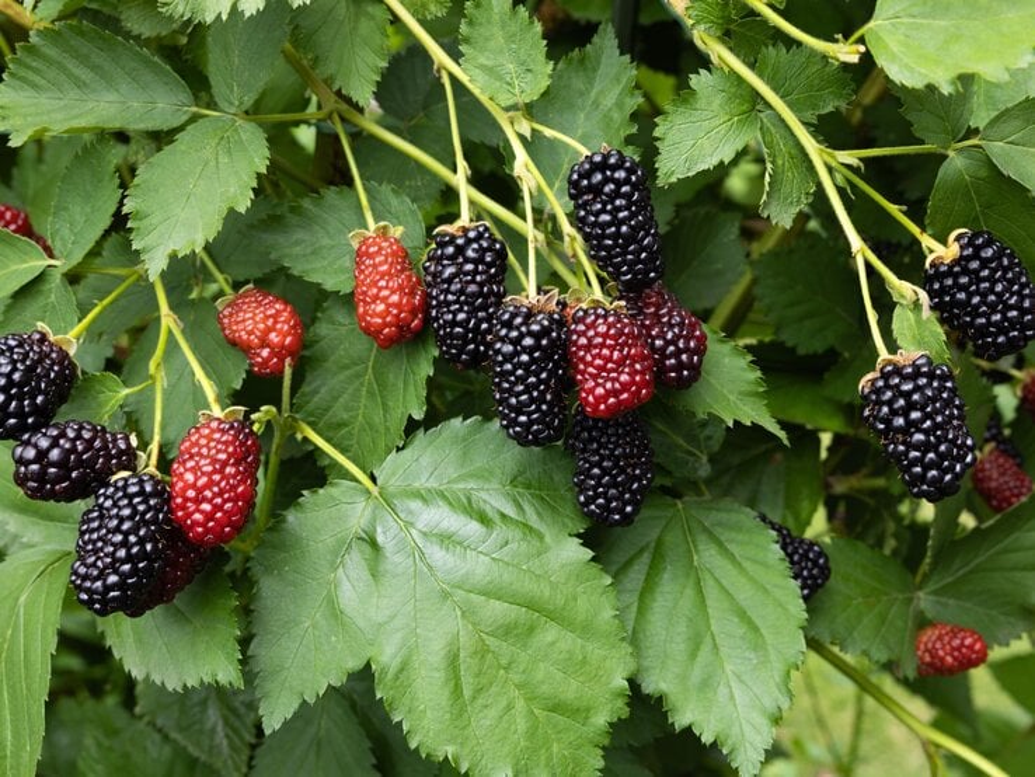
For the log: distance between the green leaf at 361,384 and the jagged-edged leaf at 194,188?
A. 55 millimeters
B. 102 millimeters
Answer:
A.
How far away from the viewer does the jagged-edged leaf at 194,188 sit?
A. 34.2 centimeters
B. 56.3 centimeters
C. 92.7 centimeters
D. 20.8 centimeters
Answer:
A.
